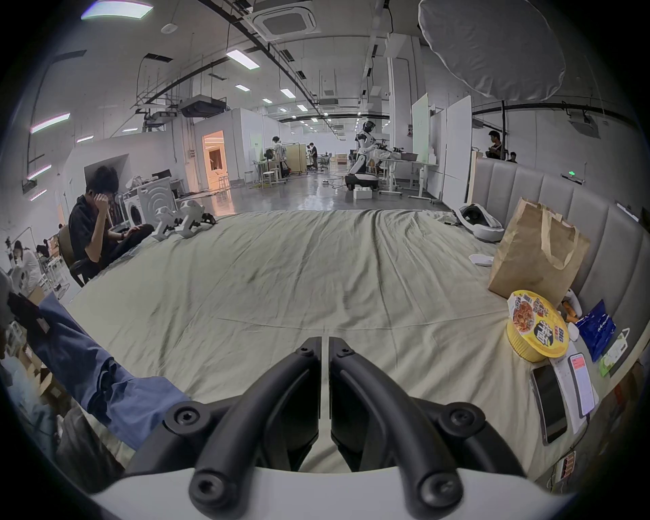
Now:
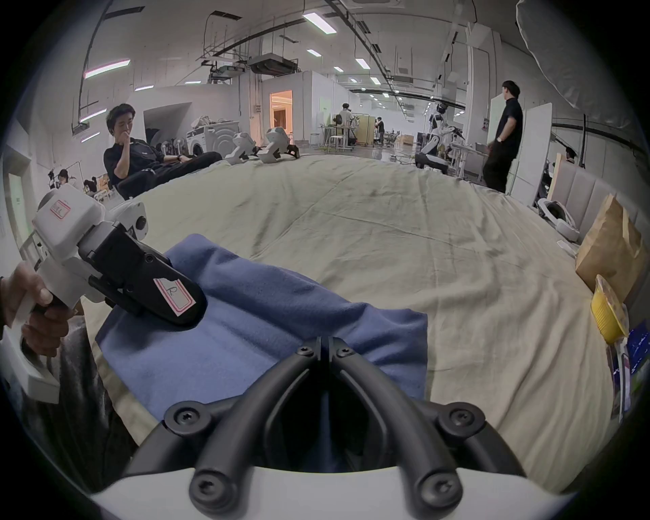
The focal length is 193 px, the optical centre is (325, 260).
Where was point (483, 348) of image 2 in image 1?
hidden
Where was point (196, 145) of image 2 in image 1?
[133, 207]
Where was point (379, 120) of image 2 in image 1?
[311, 145]
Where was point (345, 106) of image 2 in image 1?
[275, 139]
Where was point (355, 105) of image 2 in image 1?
[286, 134]
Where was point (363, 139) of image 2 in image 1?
[296, 168]
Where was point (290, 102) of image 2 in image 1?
[222, 141]
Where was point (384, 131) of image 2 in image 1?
[317, 155]
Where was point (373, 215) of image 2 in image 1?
[241, 310]
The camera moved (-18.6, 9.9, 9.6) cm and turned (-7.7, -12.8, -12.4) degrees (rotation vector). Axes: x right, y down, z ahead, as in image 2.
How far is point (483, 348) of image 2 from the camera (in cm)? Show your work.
Match in image 1: hidden, so can't triangulate
Depth by eye ≈ 12.5 cm
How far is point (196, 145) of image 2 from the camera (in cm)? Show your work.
Match in image 1: (133, 207)
Lens distortion: too large to triangulate
Depth by eye ≈ 188.9 cm
